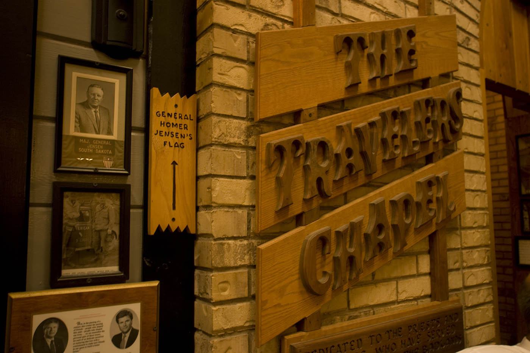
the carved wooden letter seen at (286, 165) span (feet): 0.6
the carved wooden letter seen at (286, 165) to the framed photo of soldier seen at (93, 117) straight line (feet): 1.6
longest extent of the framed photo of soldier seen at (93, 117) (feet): 0.9
